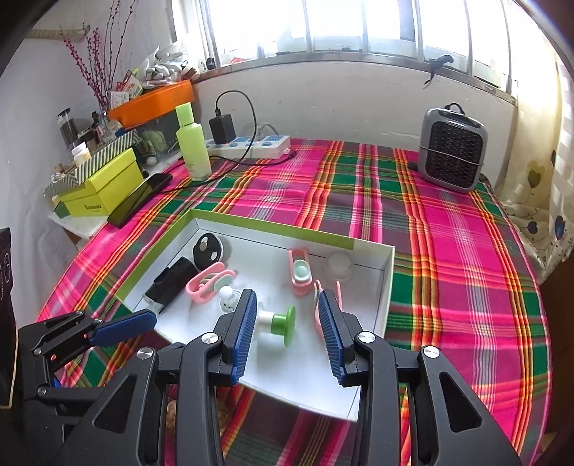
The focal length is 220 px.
Q: The point at column 151, row 137 is further than the point at column 217, row 229 by how much in inches?
A: roughly 8.9 inches
Q: Has the point at column 330, row 162 got more than 7 inches of space between it and the camera? Reply YES or NO.
A: YES
Q: Tell me which of the point at column 297, row 58 and the point at column 146, row 224 sits nearer to the lens.
A: the point at column 146, row 224
Q: If I drew a straight line from the point at column 330, row 162 to the point at column 297, row 58, how long would it be in inches?
A: roughly 12.7 inches
